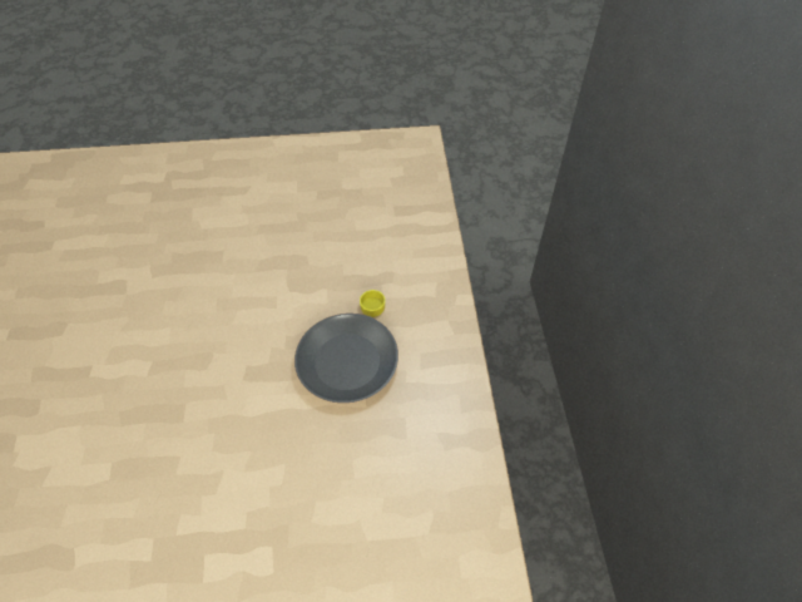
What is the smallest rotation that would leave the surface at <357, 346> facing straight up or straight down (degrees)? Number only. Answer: 0
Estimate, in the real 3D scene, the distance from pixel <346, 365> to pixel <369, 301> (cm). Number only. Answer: 14.0
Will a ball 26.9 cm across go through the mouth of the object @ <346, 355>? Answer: Nope.
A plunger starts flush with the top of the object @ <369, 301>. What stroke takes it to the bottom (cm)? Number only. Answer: 1.8
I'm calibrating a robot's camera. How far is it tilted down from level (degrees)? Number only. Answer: 54
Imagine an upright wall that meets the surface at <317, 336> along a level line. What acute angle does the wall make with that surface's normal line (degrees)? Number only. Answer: 30
